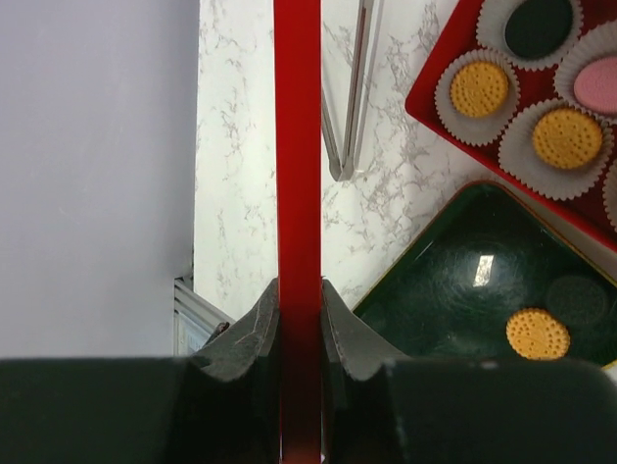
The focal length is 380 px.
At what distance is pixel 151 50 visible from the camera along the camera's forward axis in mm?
669

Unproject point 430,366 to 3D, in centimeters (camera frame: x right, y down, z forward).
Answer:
(1.1, 1.2, 3.3)

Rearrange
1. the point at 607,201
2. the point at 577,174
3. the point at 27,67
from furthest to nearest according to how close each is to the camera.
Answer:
1. the point at 27,67
2. the point at 577,174
3. the point at 607,201

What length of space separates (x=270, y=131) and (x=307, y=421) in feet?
1.63

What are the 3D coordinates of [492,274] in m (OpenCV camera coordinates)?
(0.176, 0.040, 0.366)

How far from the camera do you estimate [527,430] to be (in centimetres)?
3.0

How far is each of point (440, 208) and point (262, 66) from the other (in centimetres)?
33.4

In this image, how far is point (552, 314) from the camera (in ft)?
1.06

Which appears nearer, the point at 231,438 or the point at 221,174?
the point at 231,438

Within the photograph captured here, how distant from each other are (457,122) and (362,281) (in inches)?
8.56

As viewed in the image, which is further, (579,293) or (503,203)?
(503,203)

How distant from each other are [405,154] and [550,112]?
0.15m

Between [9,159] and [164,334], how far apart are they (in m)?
0.46

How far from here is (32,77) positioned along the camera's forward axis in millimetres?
560

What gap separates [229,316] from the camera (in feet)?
2.31

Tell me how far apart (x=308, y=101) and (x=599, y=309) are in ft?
1.05

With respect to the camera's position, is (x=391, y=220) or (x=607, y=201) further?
(x=391, y=220)

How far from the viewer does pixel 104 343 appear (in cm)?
75.1

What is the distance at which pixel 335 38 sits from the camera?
45.9cm

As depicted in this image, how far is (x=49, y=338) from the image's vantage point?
0.67 meters

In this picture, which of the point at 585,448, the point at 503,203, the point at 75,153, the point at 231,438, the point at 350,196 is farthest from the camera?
the point at 75,153

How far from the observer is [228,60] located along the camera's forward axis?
1.991ft

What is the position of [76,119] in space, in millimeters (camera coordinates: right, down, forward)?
(-377, -184, 615)
